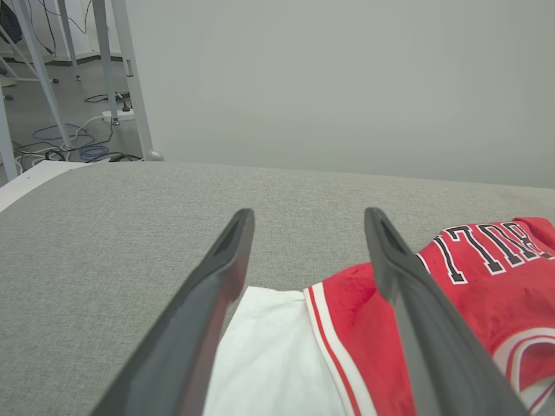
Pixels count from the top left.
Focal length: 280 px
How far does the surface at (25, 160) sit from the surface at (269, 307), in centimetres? around 135.7 cm
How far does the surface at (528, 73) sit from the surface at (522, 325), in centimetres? around 58.6 cm
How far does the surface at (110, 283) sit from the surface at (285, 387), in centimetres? around 17.0 cm
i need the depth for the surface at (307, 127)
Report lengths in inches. around 25.0 in
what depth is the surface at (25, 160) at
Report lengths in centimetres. around 113.2 cm
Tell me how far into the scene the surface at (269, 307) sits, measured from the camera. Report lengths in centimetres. around 23.5 cm
